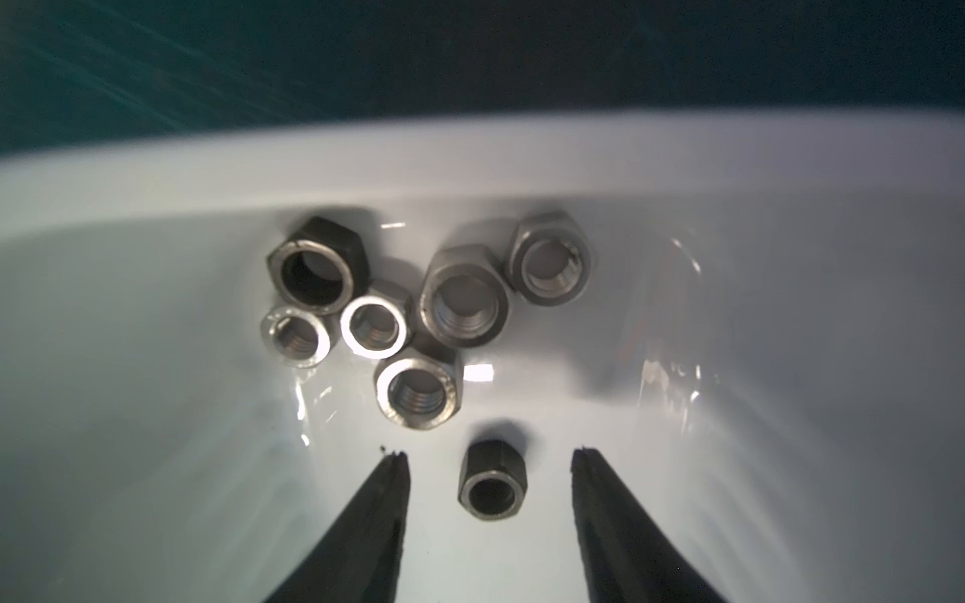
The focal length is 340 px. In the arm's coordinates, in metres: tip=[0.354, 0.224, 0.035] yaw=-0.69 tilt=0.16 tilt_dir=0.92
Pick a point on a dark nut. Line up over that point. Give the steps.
Dark nut: pixel (494, 485)
Going straight down, the gripper lands at: (482, 458)
Offset right in the picture ≈ 0.004 m
Offset up in the picture ≈ -0.011 m
Picture right, in the arm's axes = (cos(yaw), sin(yaw)) = (cos(-0.69), sin(-0.69)) = (0.771, -0.637)
Picture up, in the arm's axes = (-sin(yaw), cos(yaw)) = (0.637, 0.771)
Move = offset right × picture right + offset up × picture up = 0.004 × (0.771, -0.637) + (-0.011) × (0.637, 0.771) = (-0.004, -0.011) m
New position = tip + move = (0.354, 0.224) + (-0.004, -0.011) = (0.350, 0.213) m
Length of the move = √((-0.004)² + (-0.011)²) = 0.012 m
Lined up before the move (within 0.02 m)? 0.012 < 0.02, so yes
